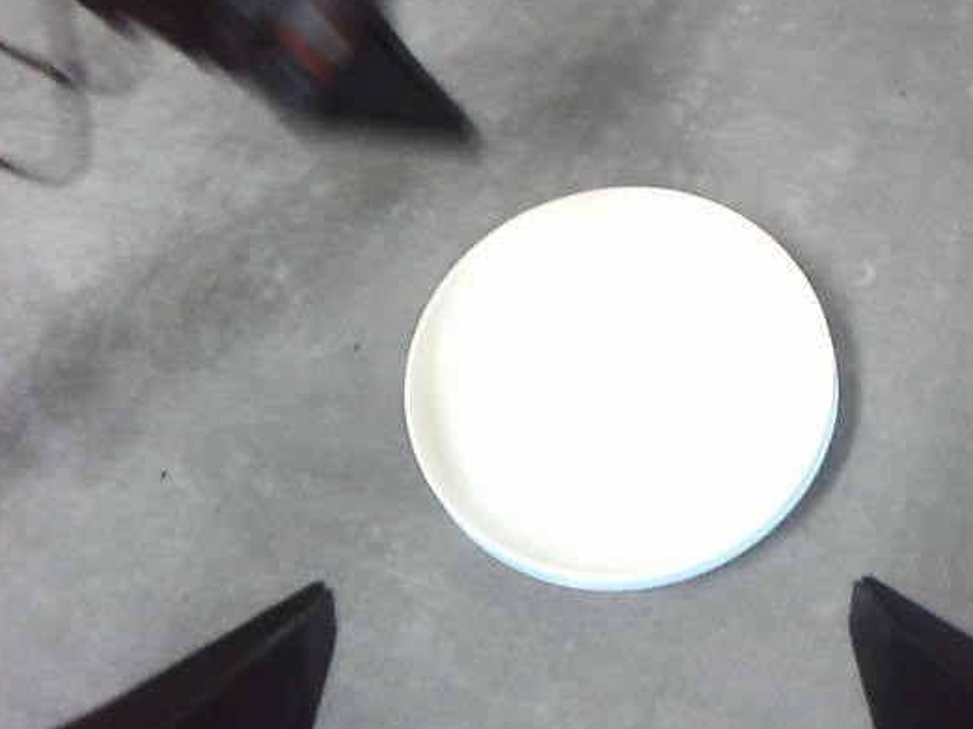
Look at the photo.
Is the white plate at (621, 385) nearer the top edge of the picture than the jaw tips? yes
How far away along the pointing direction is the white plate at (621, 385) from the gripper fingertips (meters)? 0.295 meters
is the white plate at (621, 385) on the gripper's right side yes
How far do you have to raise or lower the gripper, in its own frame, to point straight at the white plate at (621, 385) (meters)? 0.071 meters down
